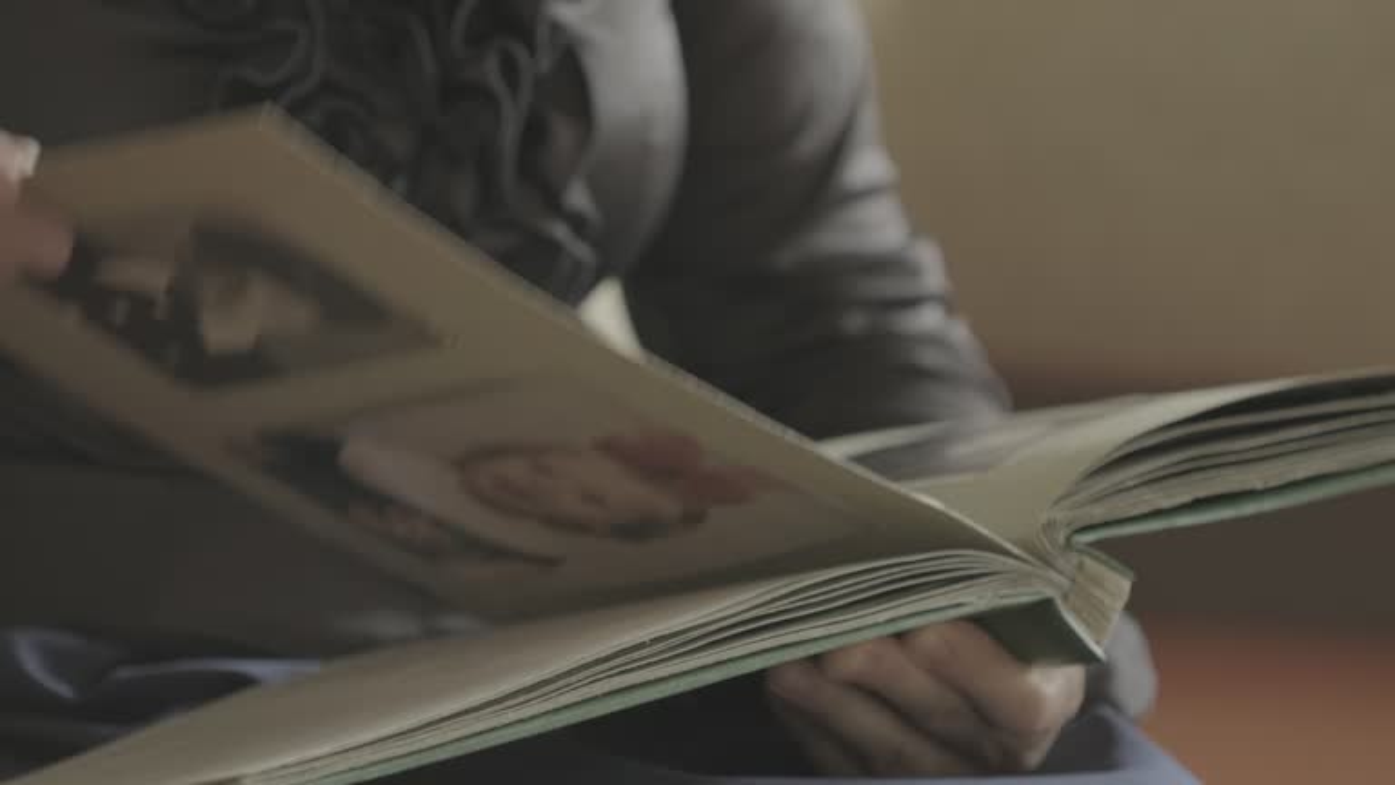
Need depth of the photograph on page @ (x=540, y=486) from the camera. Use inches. 21.4 inches
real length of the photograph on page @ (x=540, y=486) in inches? 5.3 inches
